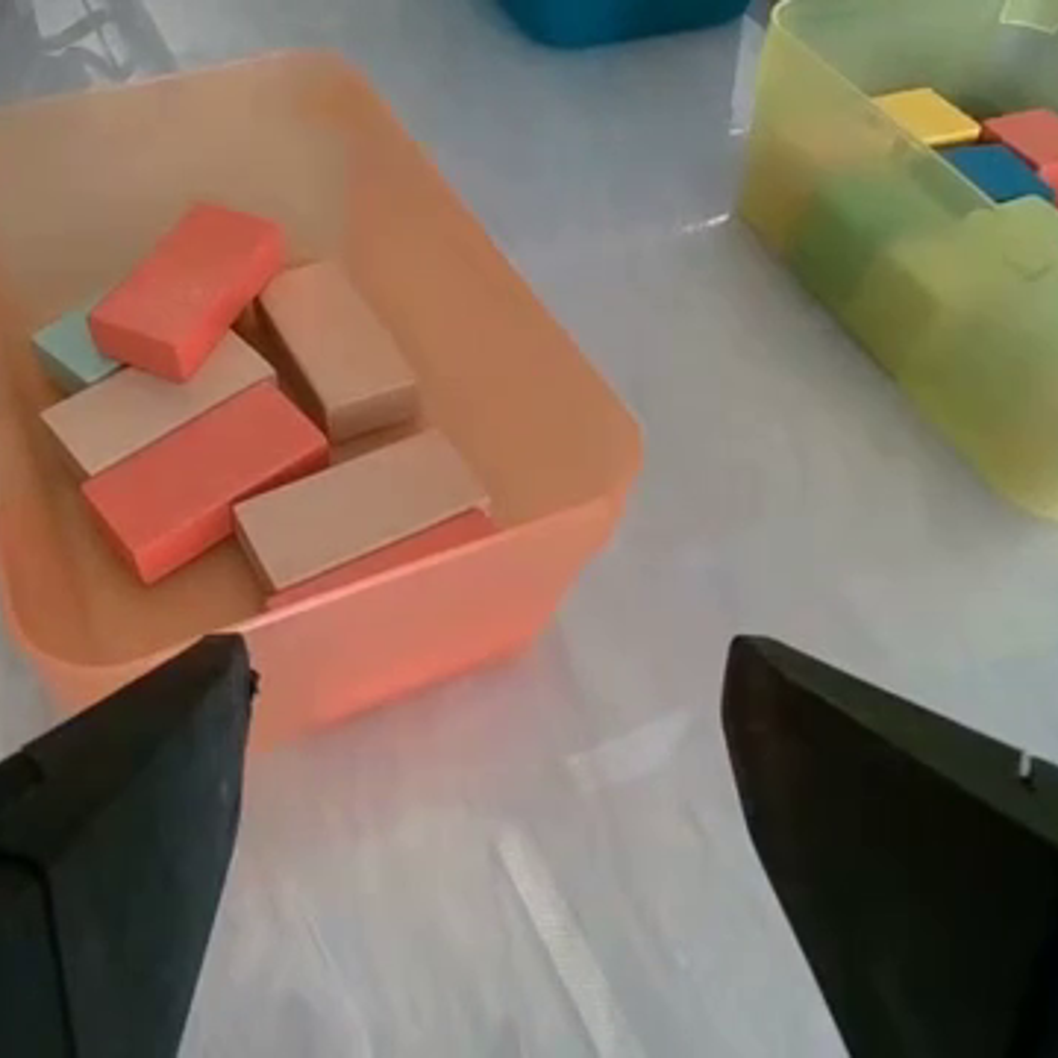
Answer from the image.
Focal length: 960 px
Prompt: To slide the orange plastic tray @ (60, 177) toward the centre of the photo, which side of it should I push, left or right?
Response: Left.

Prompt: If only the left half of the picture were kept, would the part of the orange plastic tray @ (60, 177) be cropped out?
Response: No.

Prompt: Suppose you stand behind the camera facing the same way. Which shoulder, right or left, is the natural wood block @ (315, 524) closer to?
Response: Left.

